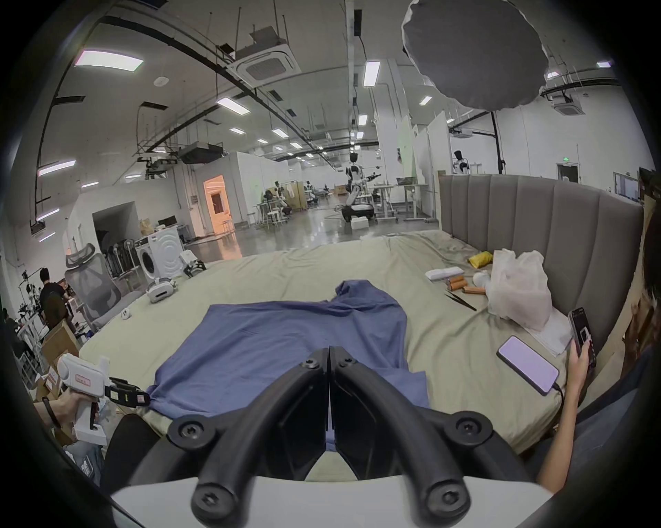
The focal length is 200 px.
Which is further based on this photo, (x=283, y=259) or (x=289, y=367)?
(x=283, y=259)

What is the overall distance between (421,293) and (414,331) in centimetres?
17.3

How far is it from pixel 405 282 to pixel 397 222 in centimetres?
342.0

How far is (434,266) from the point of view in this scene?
0.694m

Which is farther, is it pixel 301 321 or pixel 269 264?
pixel 269 264

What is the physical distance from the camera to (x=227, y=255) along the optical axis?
355.4cm

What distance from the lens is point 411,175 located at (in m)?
3.410

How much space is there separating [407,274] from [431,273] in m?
0.091

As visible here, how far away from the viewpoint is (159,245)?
2.070m

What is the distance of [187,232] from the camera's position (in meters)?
6.252

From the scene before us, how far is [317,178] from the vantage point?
6.819 meters

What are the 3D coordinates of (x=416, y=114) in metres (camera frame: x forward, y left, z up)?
(5.434, -3.173, 5.569)

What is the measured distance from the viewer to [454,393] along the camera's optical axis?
0.252 m

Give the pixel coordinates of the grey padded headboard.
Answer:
(536,228)

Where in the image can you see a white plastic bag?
(518, 289)

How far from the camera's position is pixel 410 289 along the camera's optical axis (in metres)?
0.593

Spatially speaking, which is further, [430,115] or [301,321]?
[430,115]

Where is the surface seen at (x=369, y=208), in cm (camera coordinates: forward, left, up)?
(404.2, -83.4, 119.6)

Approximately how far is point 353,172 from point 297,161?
3823 mm

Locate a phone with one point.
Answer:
[528,363]
